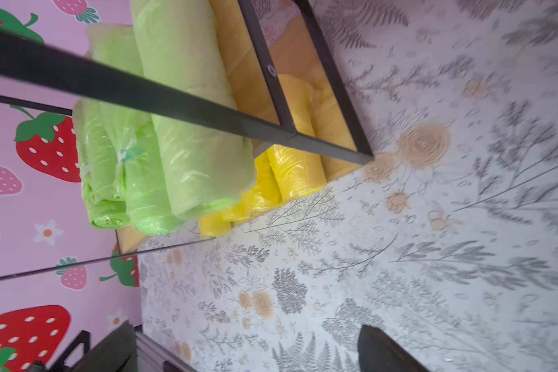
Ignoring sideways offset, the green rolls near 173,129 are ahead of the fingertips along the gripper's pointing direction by 64 millimetres.
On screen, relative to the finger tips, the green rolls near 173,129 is higher.
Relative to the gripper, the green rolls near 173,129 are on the left.
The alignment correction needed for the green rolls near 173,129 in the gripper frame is 37 millimetres left and 67 millimetres up.
